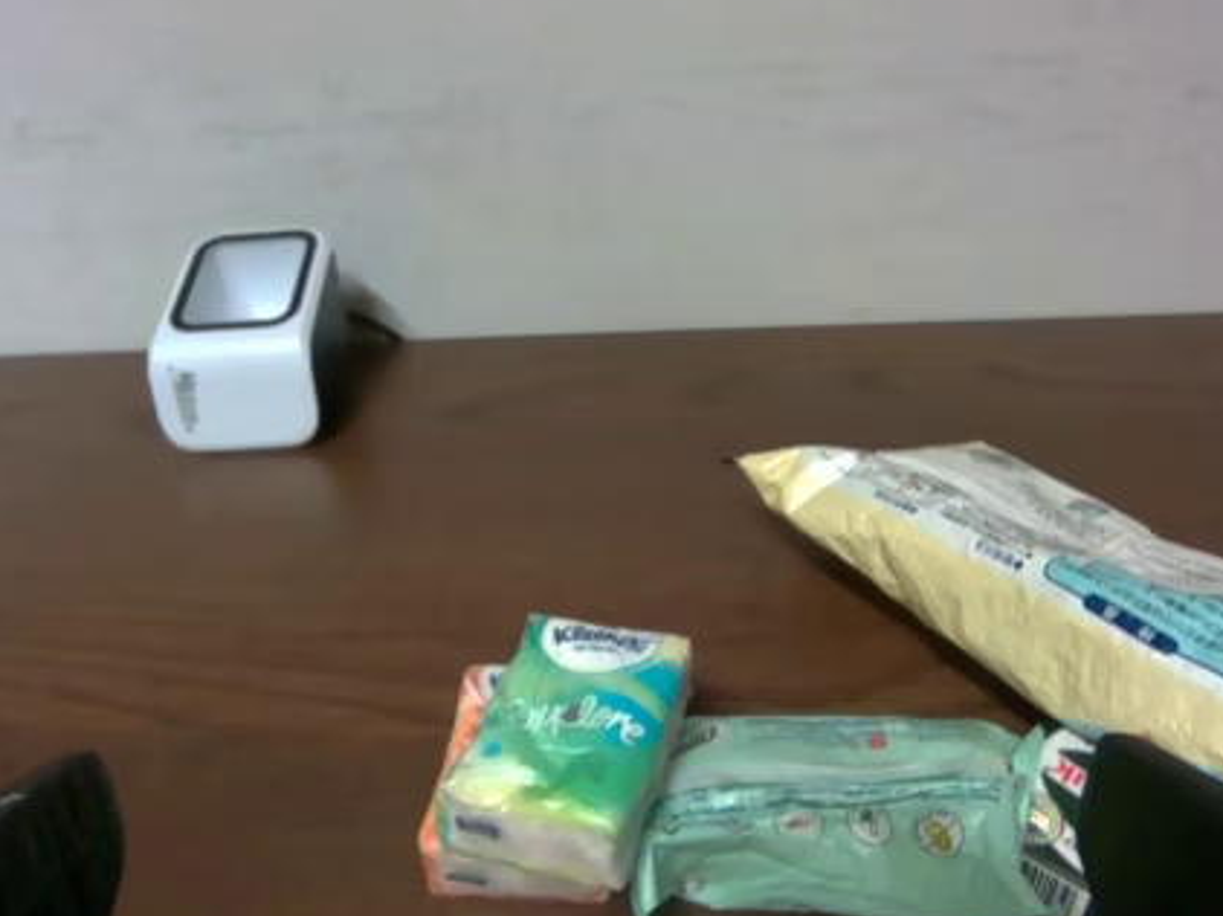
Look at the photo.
- the green pack at (552, 787) grasp width (centimetres): 5.0
- true distance the pale snack bag at (1163, 644) to the green pack at (552, 787) (centimetres): 16.4
- the green pack at (552, 787) span (centimetres): 7.1
